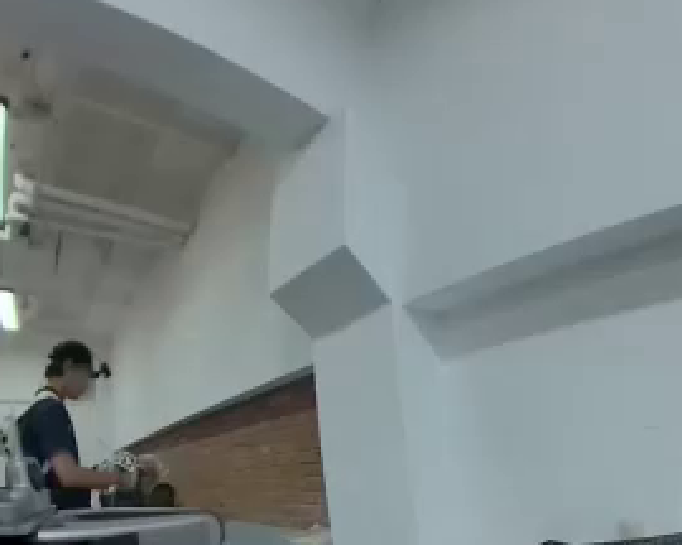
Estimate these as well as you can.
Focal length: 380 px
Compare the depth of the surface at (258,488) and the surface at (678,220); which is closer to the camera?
surface at (678,220)
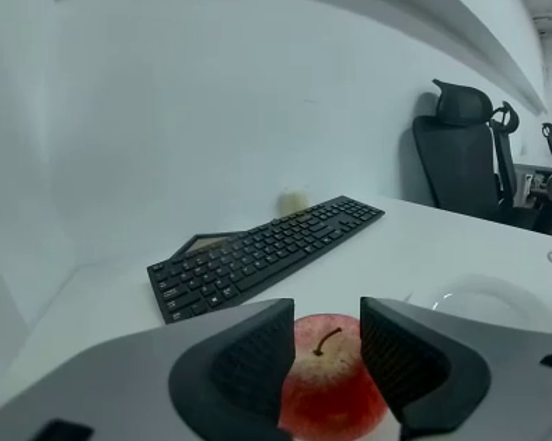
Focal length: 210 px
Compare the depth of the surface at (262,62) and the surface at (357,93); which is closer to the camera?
surface at (262,62)
